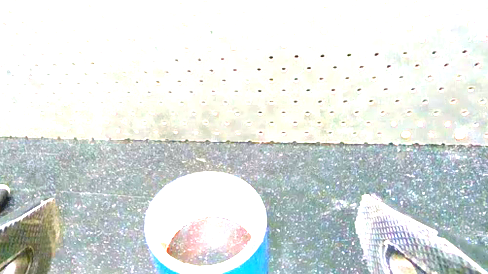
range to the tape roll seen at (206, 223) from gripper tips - 19.9cm
